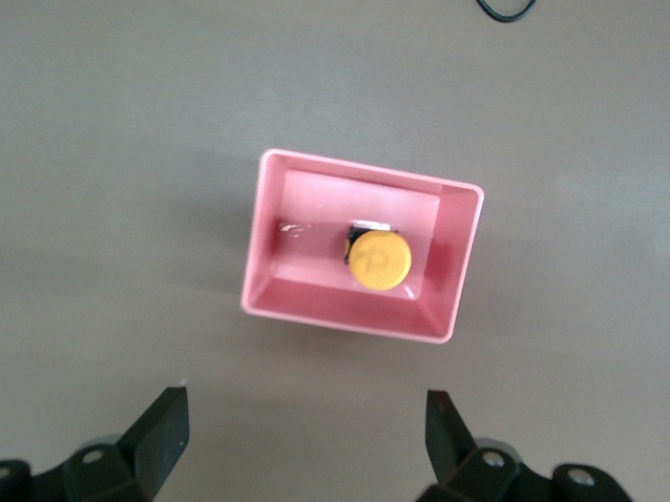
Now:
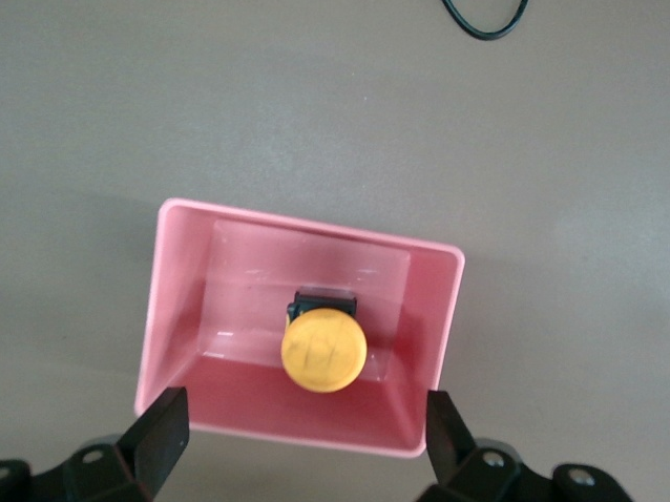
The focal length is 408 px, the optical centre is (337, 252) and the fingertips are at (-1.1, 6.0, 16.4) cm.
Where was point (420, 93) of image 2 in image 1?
[450, 68]
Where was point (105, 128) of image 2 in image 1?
[200, 97]
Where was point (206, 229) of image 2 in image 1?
[282, 176]
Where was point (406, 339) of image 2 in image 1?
[435, 264]
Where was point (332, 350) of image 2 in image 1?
[386, 258]
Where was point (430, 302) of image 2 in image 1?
[455, 231]
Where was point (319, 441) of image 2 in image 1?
[373, 330]
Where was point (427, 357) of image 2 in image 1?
[453, 273]
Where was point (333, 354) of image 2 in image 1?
[387, 262]
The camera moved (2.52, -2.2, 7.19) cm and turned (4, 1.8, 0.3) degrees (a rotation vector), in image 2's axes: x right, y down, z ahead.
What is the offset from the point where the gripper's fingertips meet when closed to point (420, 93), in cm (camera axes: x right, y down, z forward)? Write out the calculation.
In image 1: (450, 68)
Lens distortion: small, but the parallax is too slight for a reliable depth
Estimated depth ≈ 25.3 cm
Right of the camera = (x - centre x) · depth / focal length = (420 - 337) · 25.3 / 408 = 5.1 cm
Down from the camera = (y - centre y) · depth / focal length = (93 - 252) · 25.3 / 408 = -9.9 cm
From the fingertips = (right, down, depth) - fingertips = (5.1, -9.9, 25.3) - (-1.1, 6.0, 16.4) = (6.2, -15.9, 8.9) cm
Between the fingers? no
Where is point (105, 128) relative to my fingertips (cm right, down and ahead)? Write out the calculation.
In image 1: (200, 97)
Lens distortion: small
Without the rotation = (200, 97) rotated by (-4, -1.8, -0.3) degrees = (188, 128)
Disparity in x = 188 - 105 = 83 px
Pixels from centre = 188 - 337 = -149 px
Depth = (focal length · move right - pixels from centre · move ahead) / disparity = (408 · 2.52 - (-149) · 7.19) / 83 = (1028.16 - (-1071.31)) / 83 = 2099.47 / 83 = 25.3 cm
Right of the camera ≈ -14.6 cm
Down from the camera ≈ -7.8 cm
From the fingertips = (right, down, depth) - fingertips = (-14.6, -7.8, 25.3) - (-1.1, 6.0, 16.4) = (-13.5, -13.8, 8.9) cm
Between the fingers? no
